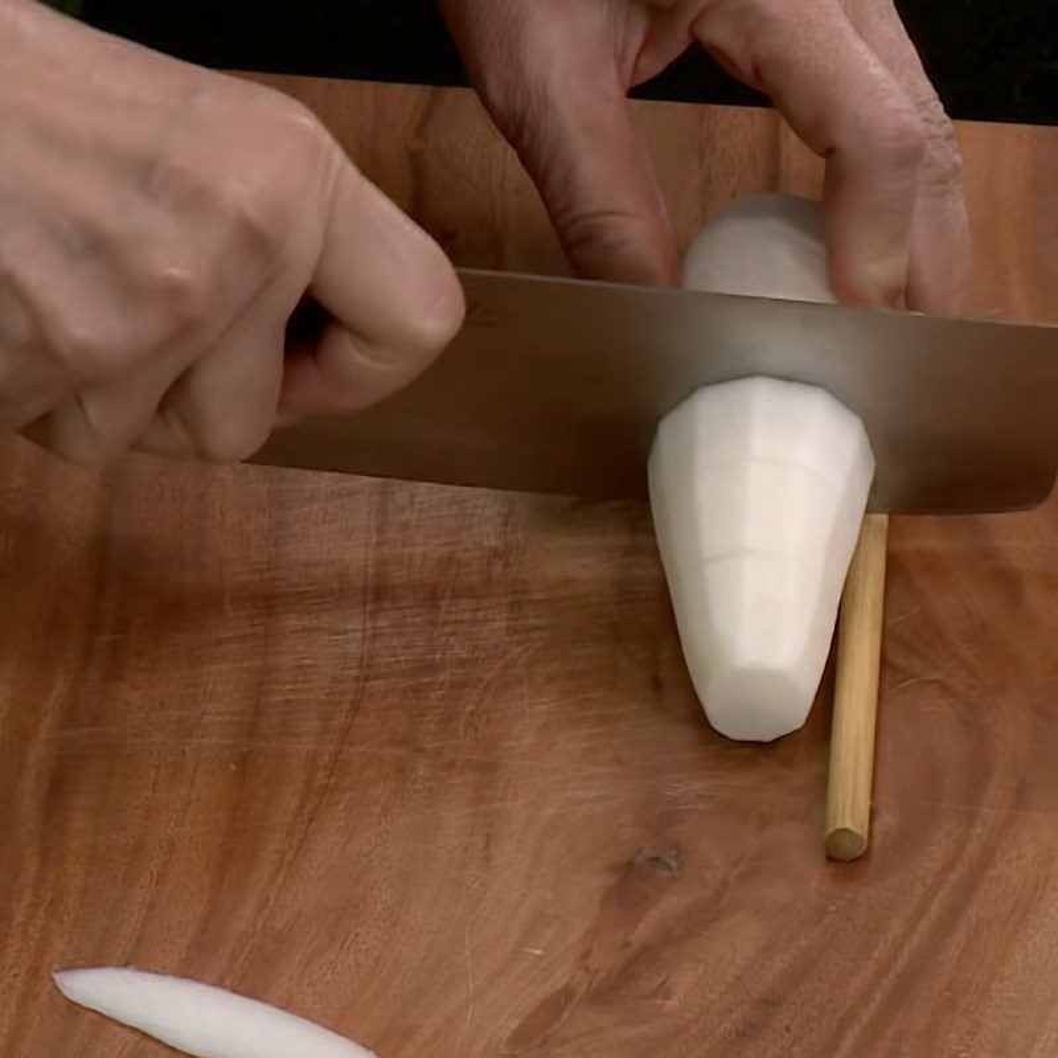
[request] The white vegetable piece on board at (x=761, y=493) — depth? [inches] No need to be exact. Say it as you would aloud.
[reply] Nineteen inches
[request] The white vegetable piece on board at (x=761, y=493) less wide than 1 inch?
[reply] No
